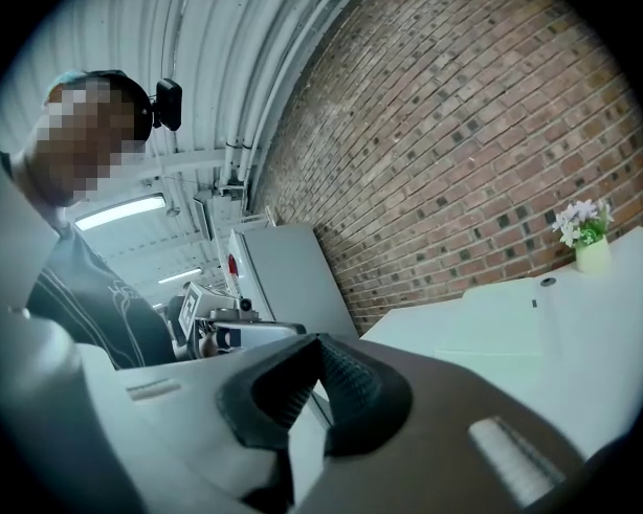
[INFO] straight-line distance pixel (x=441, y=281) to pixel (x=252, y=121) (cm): 176.0
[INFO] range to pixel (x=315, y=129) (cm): 91.7
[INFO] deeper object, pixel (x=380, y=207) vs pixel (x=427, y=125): pixel (x=380, y=207)
